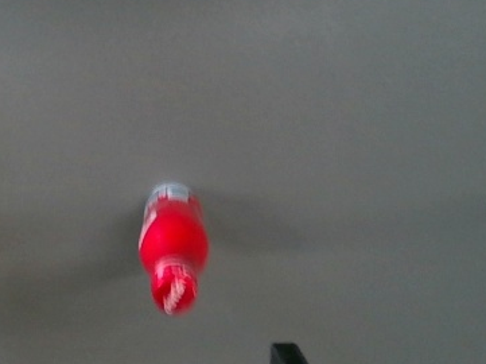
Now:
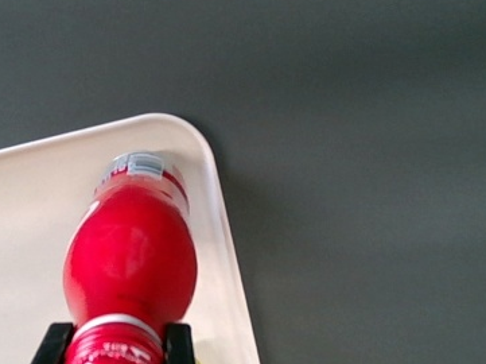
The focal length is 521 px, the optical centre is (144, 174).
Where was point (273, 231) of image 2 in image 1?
out of view
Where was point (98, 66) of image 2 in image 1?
out of view
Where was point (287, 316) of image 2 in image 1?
out of view
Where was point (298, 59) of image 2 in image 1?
out of view
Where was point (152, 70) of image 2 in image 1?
out of view
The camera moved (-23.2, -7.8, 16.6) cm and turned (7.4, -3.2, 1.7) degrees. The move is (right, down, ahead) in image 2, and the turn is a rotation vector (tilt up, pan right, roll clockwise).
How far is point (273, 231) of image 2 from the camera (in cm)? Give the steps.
In image 1: out of view, so can't triangulate
Depth: about 31.4 cm
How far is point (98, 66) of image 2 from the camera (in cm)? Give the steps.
In image 1: out of view, so can't triangulate
Depth: about 31.7 cm
